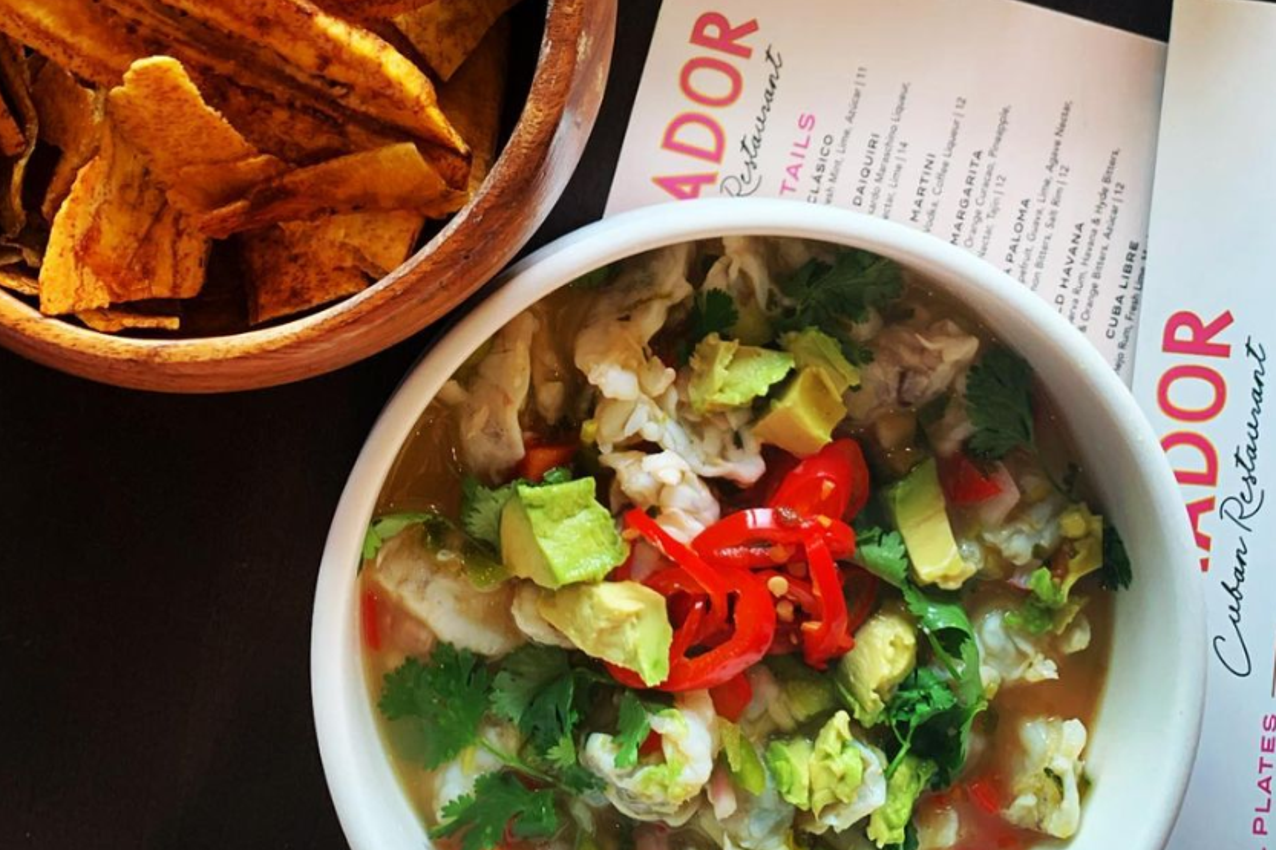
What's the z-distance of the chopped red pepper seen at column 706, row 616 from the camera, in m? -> approximately 0.524 meters
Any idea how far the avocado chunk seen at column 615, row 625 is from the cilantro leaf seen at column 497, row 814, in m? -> approximately 0.052 meters
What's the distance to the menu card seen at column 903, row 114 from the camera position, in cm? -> approximately 54.9 centimeters
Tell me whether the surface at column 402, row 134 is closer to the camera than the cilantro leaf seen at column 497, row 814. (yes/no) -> yes
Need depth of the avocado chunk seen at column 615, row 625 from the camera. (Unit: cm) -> approximately 51.0 centimeters
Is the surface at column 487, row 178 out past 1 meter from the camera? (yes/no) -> no
